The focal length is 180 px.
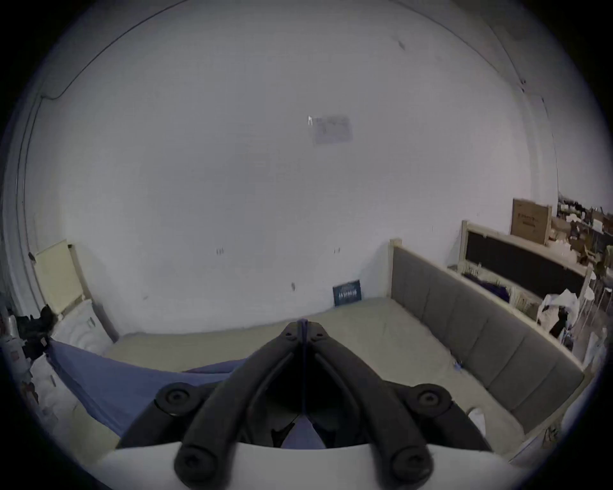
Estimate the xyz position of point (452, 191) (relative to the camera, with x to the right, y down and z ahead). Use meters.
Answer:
(1.064, -0.392, 1.006)

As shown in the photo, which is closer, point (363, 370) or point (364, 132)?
point (363, 370)

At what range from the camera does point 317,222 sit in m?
0.915

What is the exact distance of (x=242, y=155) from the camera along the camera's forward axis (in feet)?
2.506

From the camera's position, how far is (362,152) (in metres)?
0.852

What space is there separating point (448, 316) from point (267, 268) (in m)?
0.875

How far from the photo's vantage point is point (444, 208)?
103.2 centimetres

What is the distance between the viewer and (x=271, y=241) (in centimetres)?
89.8

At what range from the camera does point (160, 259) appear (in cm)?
80.3

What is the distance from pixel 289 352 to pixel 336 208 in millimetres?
884

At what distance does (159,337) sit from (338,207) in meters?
1.412

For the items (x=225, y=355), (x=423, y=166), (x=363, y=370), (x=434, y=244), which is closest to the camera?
(x=363, y=370)

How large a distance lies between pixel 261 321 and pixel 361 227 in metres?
0.793

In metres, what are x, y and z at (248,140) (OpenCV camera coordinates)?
(-0.278, -0.503, 0.747)

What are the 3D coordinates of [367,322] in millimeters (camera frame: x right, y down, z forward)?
(312, 395, 836)

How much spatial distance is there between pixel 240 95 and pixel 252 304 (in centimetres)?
112.6

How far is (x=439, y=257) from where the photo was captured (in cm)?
113.9

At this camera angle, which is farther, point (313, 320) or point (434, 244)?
point (434, 244)

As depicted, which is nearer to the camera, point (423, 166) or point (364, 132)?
point (364, 132)

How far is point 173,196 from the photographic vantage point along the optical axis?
74.3 cm

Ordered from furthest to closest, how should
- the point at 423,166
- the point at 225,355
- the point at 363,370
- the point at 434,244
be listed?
the point at 434,244 → the point at 423,166 → the point at 225,355 → the point at 363,370

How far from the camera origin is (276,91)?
0.690 meters

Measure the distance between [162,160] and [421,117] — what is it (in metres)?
1.550
